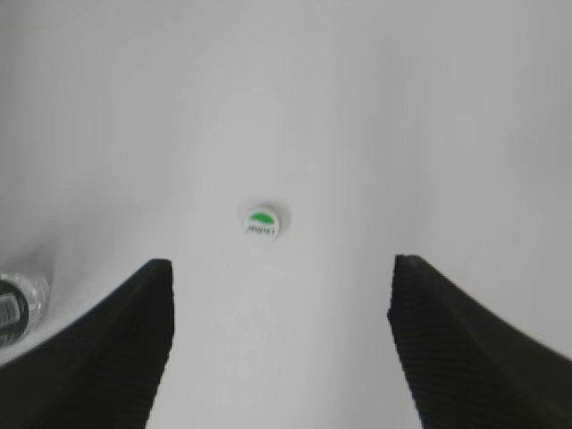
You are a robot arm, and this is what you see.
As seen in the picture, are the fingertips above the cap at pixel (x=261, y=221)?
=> No
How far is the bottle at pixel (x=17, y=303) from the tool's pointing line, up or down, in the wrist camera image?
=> Down 14.4cm
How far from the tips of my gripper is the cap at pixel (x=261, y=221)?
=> 23.8cm
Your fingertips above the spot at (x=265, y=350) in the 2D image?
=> Yes
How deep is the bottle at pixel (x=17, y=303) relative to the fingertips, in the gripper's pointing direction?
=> 18.6cm
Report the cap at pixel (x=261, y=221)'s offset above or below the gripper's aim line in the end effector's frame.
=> Down 9.2cm
